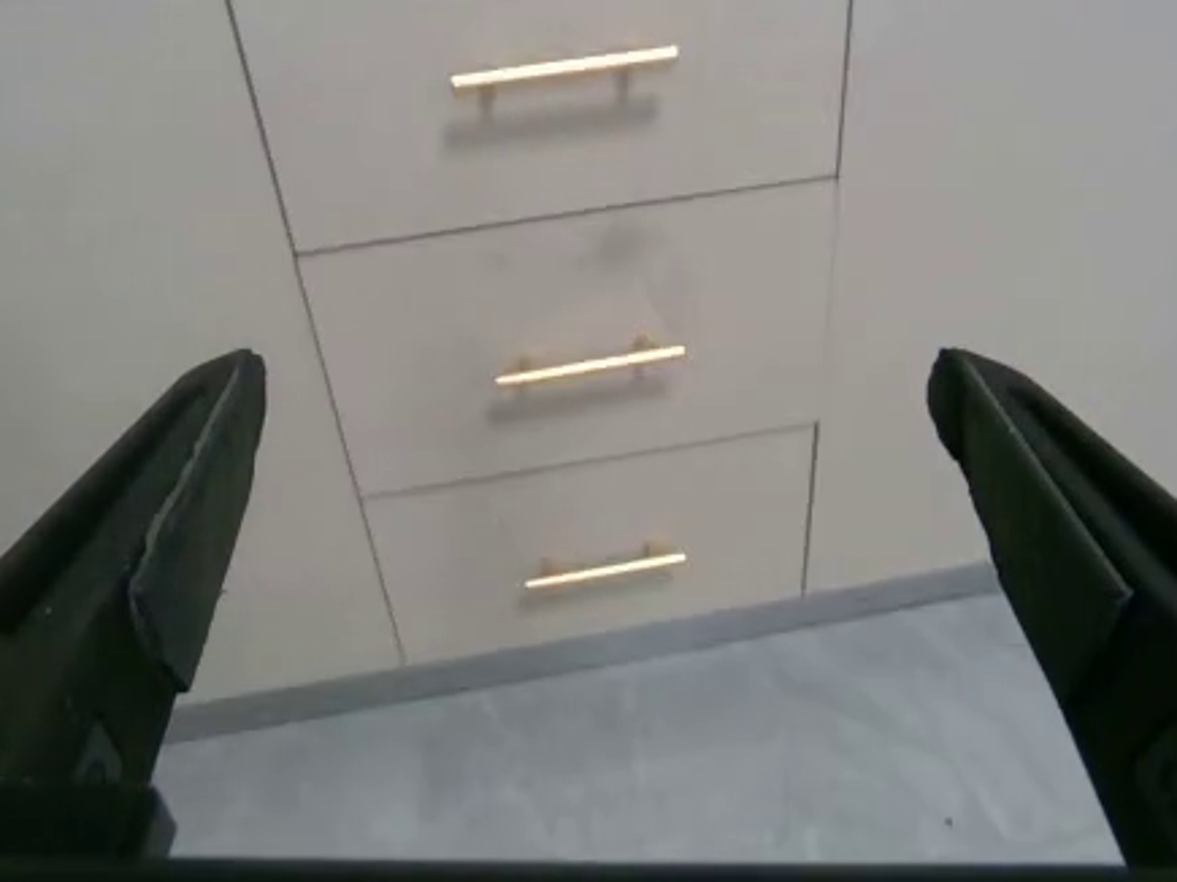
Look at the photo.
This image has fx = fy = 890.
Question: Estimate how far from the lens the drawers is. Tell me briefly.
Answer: Close to 68.4cm.

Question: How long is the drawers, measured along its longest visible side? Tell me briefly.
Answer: I make the drawers about 39.2cm.

